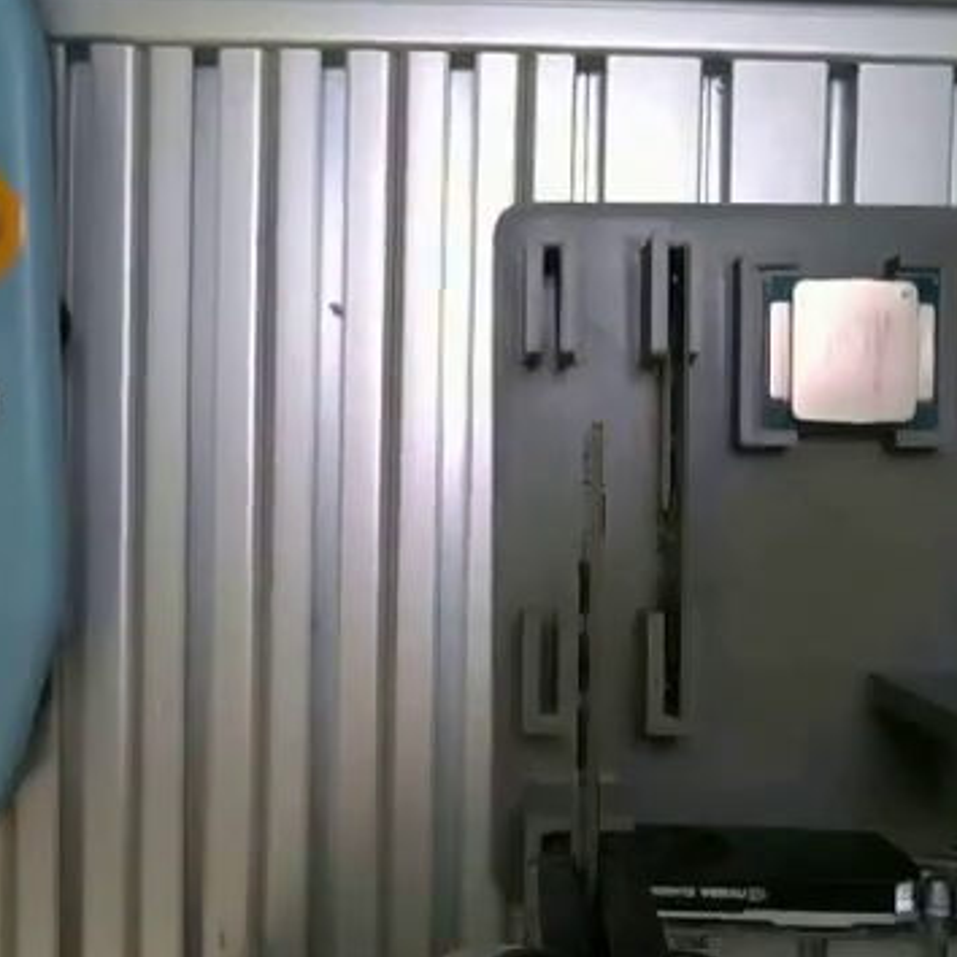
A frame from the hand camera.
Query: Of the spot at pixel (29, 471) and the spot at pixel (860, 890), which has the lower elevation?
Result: It's the spot at pixel (29, 471).
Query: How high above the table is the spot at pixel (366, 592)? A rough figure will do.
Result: Its height is 0 inches.
